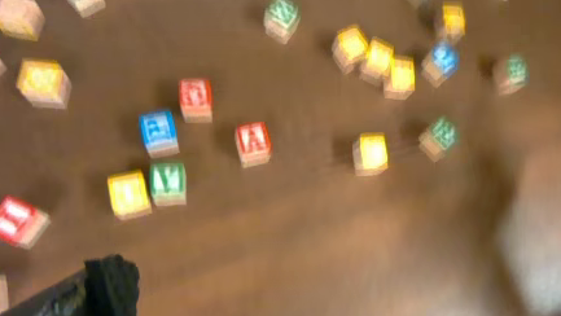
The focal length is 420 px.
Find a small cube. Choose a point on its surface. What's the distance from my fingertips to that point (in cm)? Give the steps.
Where the fingertips would meet: at (339, 276), depth ≈ 9.5 cm
Small cube: at (157, 121), depth ≈ 42.2 cm
Ahead = object depth - fingertip depth = 42.2 - 9.5 = 32.7 cm
Right of the fingertips ≈ -18.7 cm
Down from the fingertips ≈ -4.0 cm
Total distance = sqrt(ahead^2 + right^2 + down^2) = sqrt(32.7^2 + (-18.7)^2 + (-4.0)^2) = 37.9 cm
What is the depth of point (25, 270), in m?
0.375
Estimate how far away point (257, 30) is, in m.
0.524
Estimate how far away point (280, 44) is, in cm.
52.6
